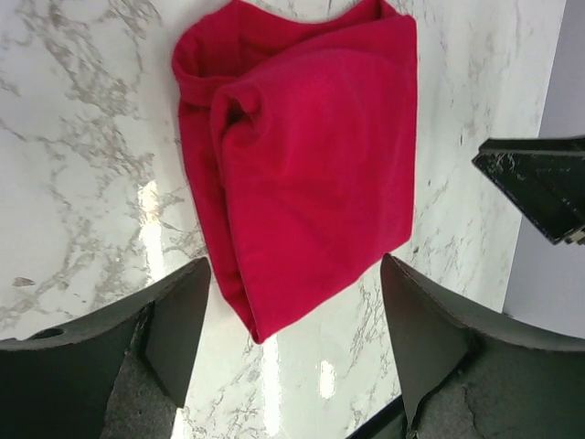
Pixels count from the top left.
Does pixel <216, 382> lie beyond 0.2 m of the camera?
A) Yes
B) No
A
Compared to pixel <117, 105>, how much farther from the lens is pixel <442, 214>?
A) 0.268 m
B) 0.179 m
A
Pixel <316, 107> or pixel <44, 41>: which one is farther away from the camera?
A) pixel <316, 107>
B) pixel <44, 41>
A
